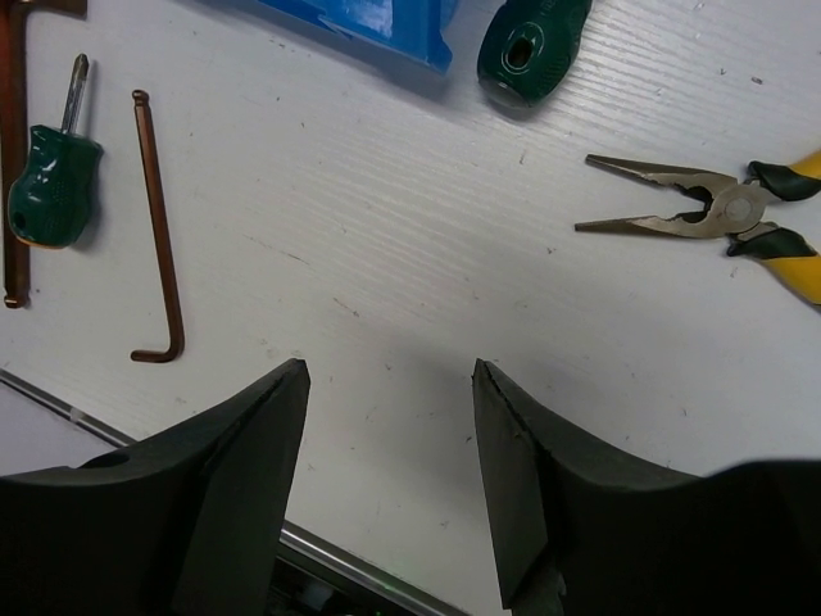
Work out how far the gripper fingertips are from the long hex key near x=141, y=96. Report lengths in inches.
8 inches
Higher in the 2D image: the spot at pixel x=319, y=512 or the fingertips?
The fingertips
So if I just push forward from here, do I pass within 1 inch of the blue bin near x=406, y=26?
No
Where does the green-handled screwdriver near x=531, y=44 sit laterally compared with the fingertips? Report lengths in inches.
Right: 2 inches
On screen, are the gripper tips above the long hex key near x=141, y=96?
No
